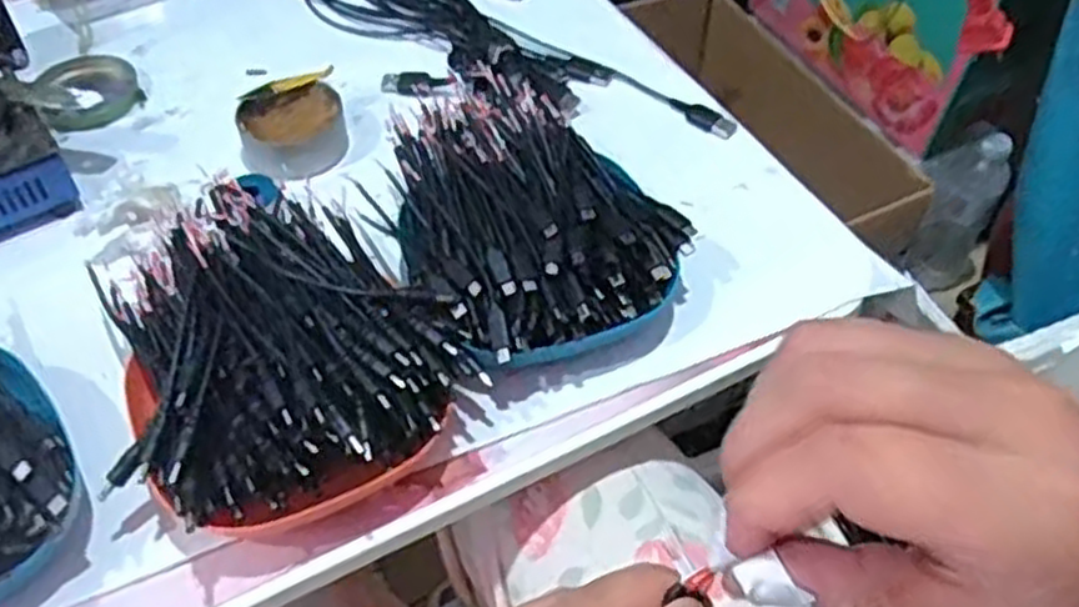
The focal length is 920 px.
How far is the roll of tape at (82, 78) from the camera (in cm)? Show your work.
Edges: (40, 111), (136, 72)
Actual size ≈ 6.8 cm
Apparent size = √((136 - 40)² + (111 - 72)²) = 104 px
Distance from the camera = focal length × actual size / apparent size = 920 × 6.8 / 104 = 60.2 cm
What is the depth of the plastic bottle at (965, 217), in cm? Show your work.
Edges: (992, 126), (924, 288)
Actual size ≈ 21.1 cm
Apparent size = √((992 - 924)² + (288 - 126)²) = 176 px
Distance from the camera = focal length × actual size / apparent size = 920 × 21.1 / 176 = 110.3 cm
